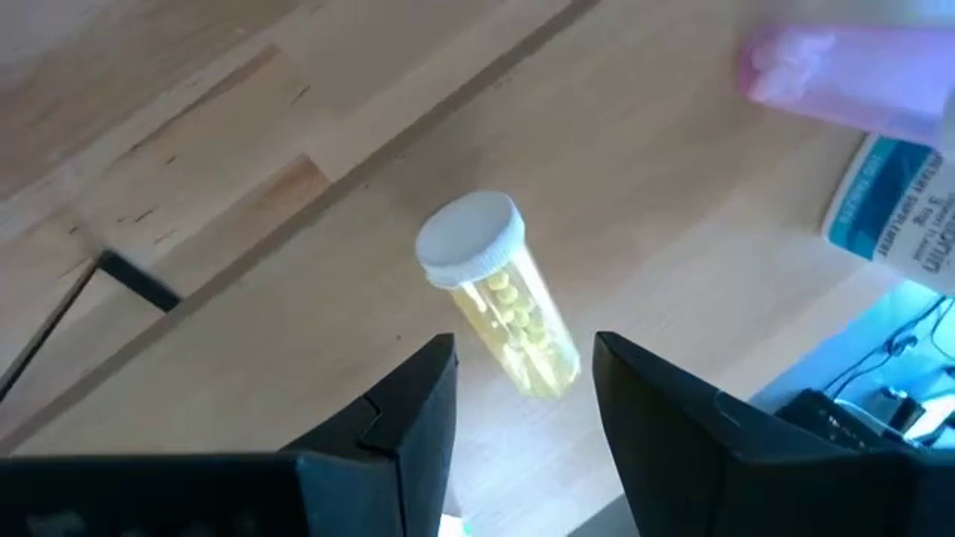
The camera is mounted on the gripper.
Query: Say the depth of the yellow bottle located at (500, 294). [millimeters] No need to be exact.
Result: 111
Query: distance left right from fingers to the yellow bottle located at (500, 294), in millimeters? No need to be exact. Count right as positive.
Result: -7
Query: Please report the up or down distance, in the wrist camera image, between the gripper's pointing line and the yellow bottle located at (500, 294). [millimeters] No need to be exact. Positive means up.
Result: +11
